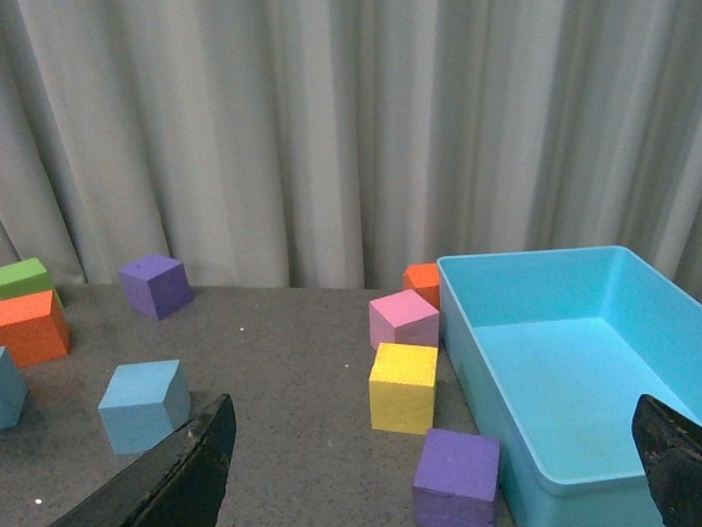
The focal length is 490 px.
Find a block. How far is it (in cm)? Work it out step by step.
Position in the image: (455, 481)
Edge pixels: (413, 486), (496, 493)
Size in the image = sqrt((496 - 413)**2 + (493 - 486)**2) = 83 px
Actual size ~ 5.9 cm
Distance = focal length * actual size / size in the image = 490 * 5.9 / 83 = 34.8 cm
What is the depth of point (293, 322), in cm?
64.4
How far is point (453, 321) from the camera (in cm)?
51.2
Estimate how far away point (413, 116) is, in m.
0.616
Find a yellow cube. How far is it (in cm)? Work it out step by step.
Position in the image: (401, 383)
Edge pixels: (399, 431), (405, 345)
Size in the image = sqrt((405 - 399)**2 + (431 - 345)**2) = 86 px
Actual size ~ 8.3 cm
Distance = focal length * actual size / size in the image = 490 * 8.3 / 86 = 47.3 cm
